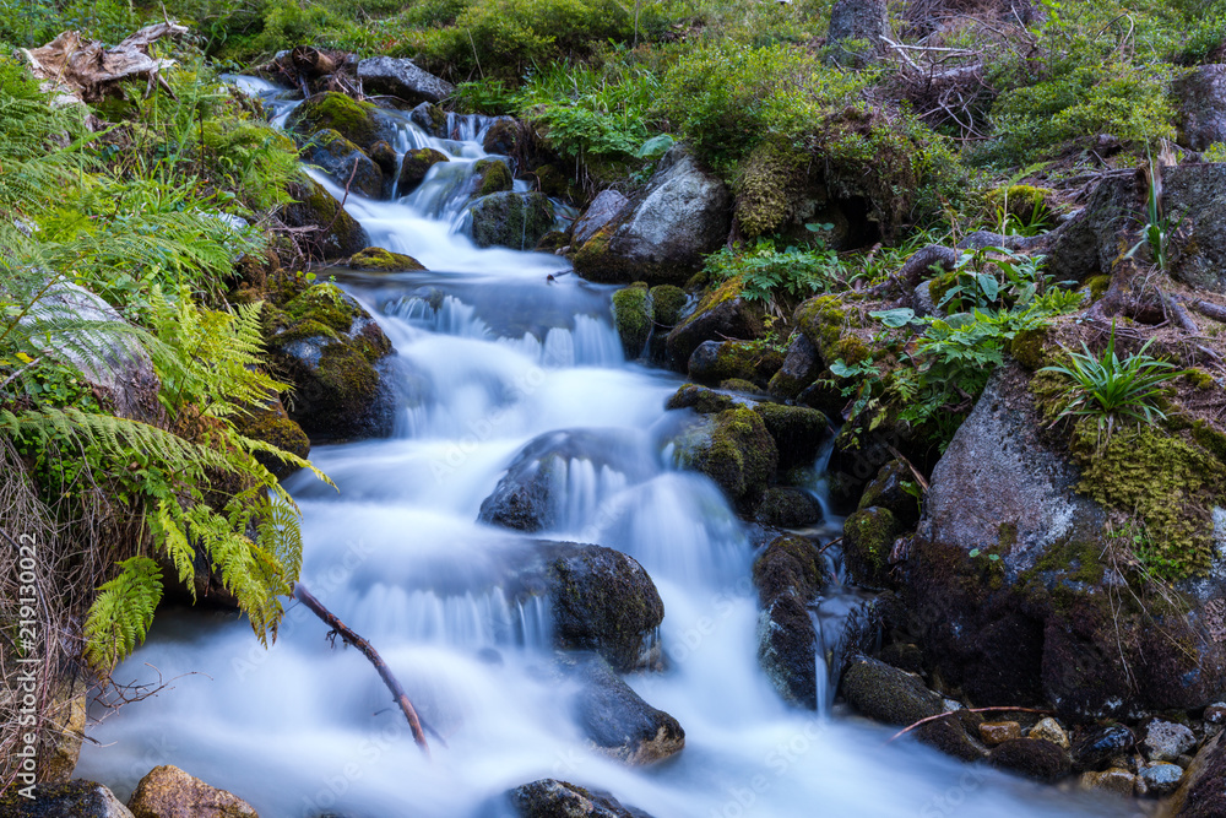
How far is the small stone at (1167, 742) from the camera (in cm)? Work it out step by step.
Edges: (1138, 742), (1197, 742)
True size: about 26.0 cm
Size in pixels = 1197 - 1138 = 59 px
Focal length: about 700 px
Depth = focal length * true size / size in pixels = 700 * 26.0 / 59 = 308.5 cm
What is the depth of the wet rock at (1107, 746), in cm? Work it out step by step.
Edges: (1075, 762), (1130, 729)
True size: about 29.2 cm
Size in pixels = sqrt((1130 - 1075)^2 + (762 - 729)^2) = 64 px
Depth = focal length * true size / size in pixels = 700 * 29.2 / 64 = 319.4 cm
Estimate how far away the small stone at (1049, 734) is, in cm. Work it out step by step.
Edges: (1028, 731), (1070, 744)
True size: about 20.7 cm
Size in pixels = sqrt((1070 - 1028)^2 + (744 - 731)^2) = 44 px
Depth = focal length * true size / size in pixels = 700 * 20.7 / 44 = 329.3 cm
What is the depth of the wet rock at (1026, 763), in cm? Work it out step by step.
Edges: (993, 749), (1071, 771)
True size: about 36.9 cm
Size in pixels = sqrt((1071 - 993)^2 + (771 - 749)^2) = 81 px
Depth = focal length * true size / size in pixels = 700 * 36.9 / 81 = 318.9 cm
